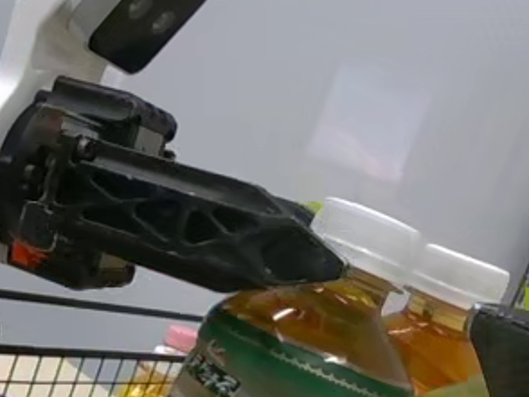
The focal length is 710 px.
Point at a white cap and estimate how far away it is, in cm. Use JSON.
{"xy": [373, 241], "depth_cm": 18.5}
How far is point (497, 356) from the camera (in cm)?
9.6
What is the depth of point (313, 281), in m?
0.17
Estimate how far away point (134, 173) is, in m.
0.18
